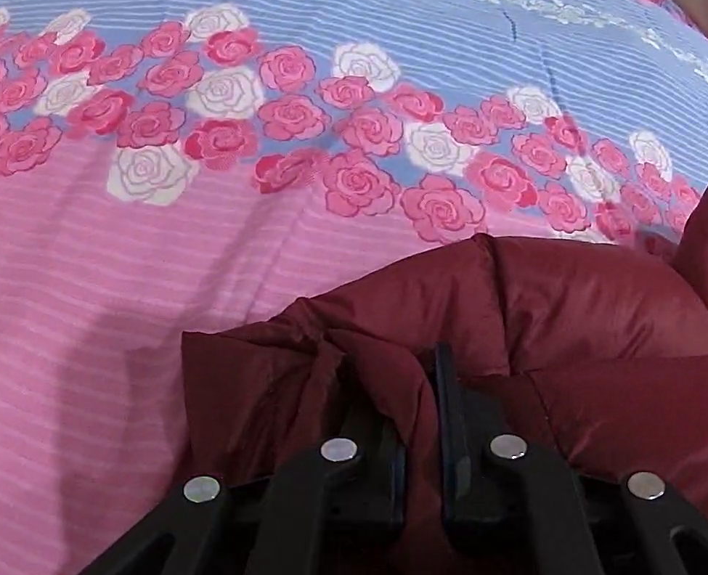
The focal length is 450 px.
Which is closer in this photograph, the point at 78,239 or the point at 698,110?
the point at 78,239

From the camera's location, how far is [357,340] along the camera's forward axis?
0.117 metres

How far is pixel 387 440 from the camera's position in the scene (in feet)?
0.293

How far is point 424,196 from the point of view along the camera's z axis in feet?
0.586

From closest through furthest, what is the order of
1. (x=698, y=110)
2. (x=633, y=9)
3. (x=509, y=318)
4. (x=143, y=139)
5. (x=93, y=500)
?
(x=93, y=500)
(x=509, y=318)
(x=143, y=139)
(x=698, y=110)
(x=633, y=9)

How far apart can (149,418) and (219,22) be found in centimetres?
20.3

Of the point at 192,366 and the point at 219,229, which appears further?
the point at 219,229

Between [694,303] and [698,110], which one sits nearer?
[694,303]

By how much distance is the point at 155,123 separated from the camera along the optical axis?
0.168 metres

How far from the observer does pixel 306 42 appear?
0.213 metres

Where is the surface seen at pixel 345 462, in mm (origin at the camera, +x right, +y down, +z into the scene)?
(-2, 33, 79)

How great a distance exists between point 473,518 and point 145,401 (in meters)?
0.092

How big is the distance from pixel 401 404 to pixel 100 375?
87 mm

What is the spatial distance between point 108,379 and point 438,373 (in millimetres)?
93

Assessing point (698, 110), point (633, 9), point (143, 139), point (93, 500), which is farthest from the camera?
point (633, 9)

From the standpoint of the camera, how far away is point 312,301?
13.0cm

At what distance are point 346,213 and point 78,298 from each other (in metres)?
0.101

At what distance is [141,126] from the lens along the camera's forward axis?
16.5cm

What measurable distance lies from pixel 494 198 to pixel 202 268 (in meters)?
0.125

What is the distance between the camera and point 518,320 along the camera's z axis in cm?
12.9

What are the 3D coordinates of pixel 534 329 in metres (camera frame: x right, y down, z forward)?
(0.055, 0.014, 0.128)

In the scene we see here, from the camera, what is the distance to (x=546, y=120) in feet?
0.748

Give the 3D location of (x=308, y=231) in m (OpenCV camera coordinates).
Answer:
(-0.016, -0.020, 0.158)
